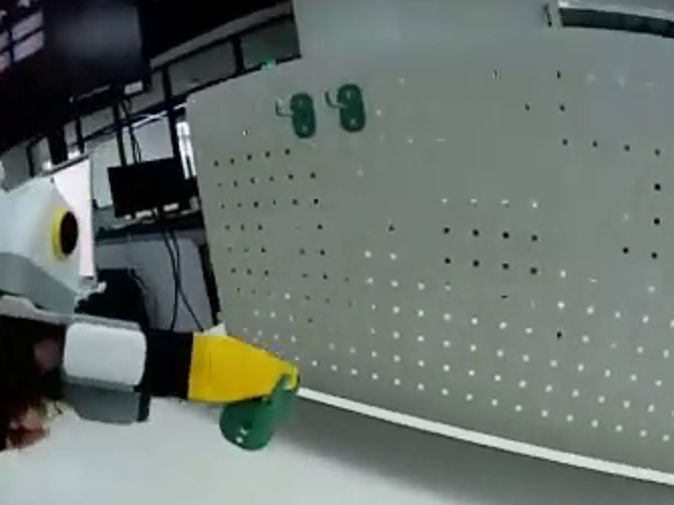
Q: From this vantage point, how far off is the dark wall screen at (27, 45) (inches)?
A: Roughly 20.9 in from the viewpoint.
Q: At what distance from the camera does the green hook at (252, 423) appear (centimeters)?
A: Somewhere near 16.4 cm.
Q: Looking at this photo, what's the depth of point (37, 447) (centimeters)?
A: It's 39.0 cm away.
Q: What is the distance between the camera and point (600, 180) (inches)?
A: Point (600, 180) sits about 11.0 in away.
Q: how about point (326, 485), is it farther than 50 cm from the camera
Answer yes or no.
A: No
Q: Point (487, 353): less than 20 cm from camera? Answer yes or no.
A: No
